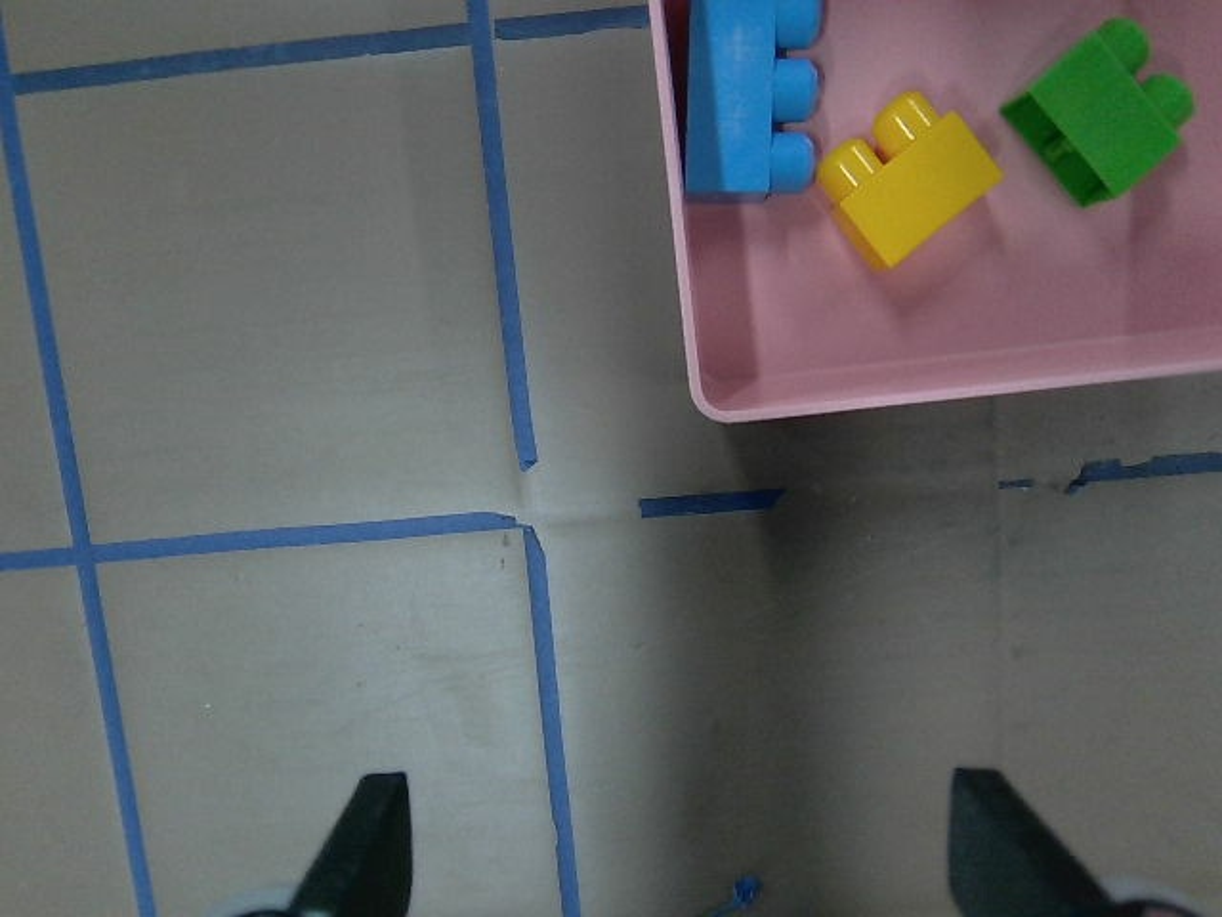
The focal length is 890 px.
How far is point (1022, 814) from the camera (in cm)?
12.6
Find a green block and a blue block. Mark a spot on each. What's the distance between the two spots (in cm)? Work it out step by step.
Green block: pixel (1100, 128), depth ≈ 38.5 cm
Blue block: pixel (745, 90), depth ≈ 38.9 cm
Difference across the image ≈ 15.5 cm
Depth difference = 38.9 − 38.5 = 0.4 cm
Distance = √(difference across the image² + depth difference²) = √(15.5² + 0.4²) = 15.5 cm
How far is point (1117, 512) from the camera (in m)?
0.446
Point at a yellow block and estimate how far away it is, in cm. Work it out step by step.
Pixel: (898, 191)
Edge pixels: (878, 145), (943, 225)
Size in pixels = √((943 − 878)² + (225 − 145)²) = 103 px
Actual size ≈ 4.9 cm
Depth = focal length × actual size ÷ size in pixels = 890 × 4.9 ÷ 103 = 42.3 cm
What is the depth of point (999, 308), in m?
0.432
